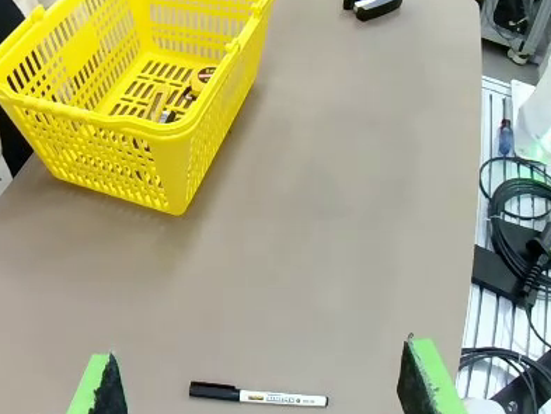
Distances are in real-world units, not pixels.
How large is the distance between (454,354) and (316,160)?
11.97 inches

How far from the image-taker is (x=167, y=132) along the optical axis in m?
0.426

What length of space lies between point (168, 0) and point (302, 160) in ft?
1.018

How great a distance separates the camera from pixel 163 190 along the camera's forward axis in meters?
0.534

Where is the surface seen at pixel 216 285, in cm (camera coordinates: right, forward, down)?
(-6.5, 55.2, 8.7)

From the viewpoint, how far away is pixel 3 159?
2.246 feet

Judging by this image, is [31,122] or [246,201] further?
[246,201]

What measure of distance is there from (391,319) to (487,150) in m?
0.509

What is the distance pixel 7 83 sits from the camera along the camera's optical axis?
0.503 m

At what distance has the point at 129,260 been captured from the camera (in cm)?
56.3

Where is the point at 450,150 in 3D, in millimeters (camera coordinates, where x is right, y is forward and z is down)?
(252, 696, -80)

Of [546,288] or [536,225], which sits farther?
[536,225]

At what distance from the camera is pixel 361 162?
2.203 feet

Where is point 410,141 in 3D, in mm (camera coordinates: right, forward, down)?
(192, 703, -93)

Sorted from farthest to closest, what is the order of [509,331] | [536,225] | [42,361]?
[536,225] > [509,331] > [42,361]

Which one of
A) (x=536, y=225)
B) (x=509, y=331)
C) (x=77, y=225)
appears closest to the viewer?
(x=77, y=225)

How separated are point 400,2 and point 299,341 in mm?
691

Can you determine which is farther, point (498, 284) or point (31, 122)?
point (498, 284)

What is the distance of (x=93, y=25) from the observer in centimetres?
62.5

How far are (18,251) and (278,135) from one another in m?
0.372

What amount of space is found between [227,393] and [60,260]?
0.822 ft

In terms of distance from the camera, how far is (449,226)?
620 millimetres

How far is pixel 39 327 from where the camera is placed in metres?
0.503
